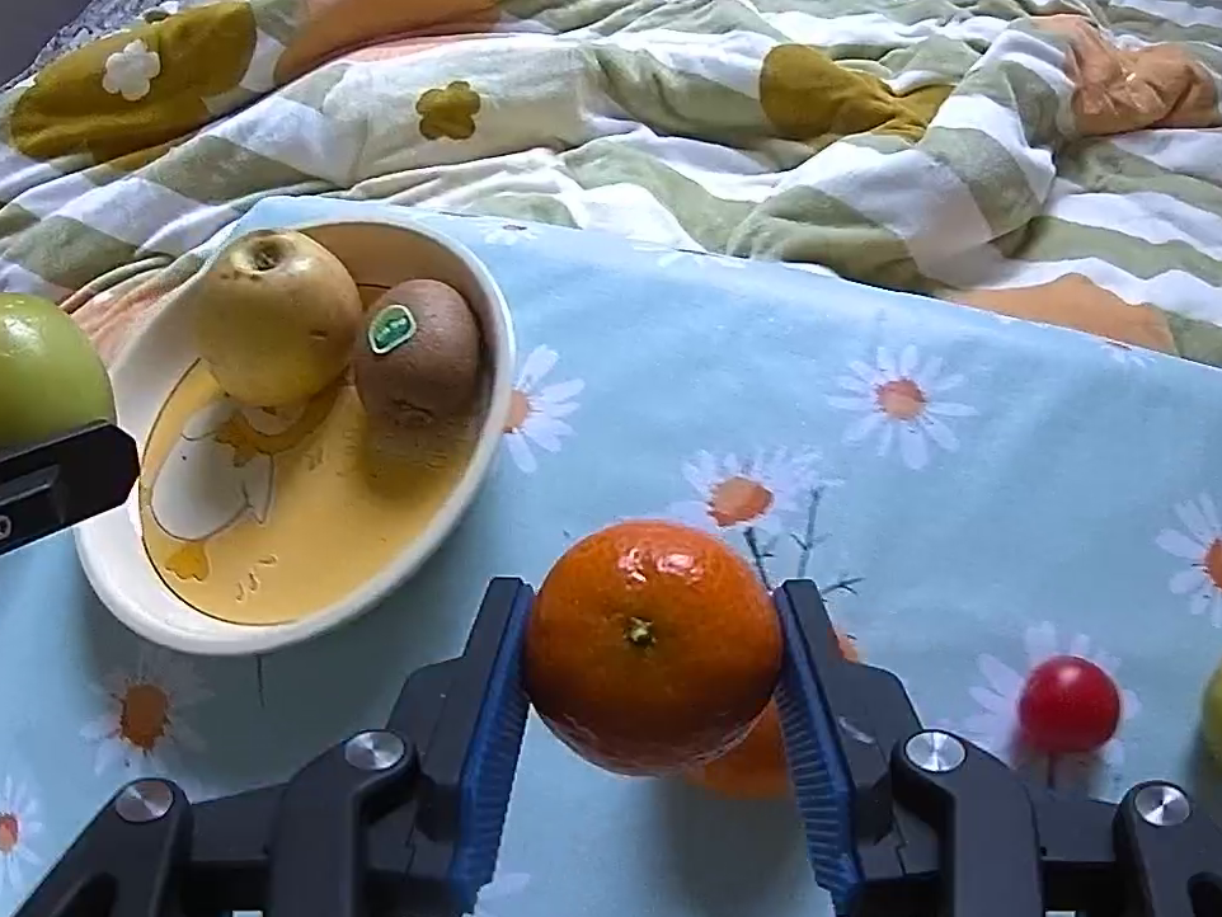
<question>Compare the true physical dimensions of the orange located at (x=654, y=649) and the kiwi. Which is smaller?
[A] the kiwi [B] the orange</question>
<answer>[B]</answer>
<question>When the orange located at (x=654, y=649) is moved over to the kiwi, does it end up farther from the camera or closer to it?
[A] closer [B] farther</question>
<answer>[B]</answer>
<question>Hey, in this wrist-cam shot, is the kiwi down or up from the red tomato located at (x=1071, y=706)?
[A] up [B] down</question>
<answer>[A]</answer>
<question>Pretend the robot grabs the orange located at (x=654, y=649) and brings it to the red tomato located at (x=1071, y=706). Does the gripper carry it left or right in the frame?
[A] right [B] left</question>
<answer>[A]</answer>
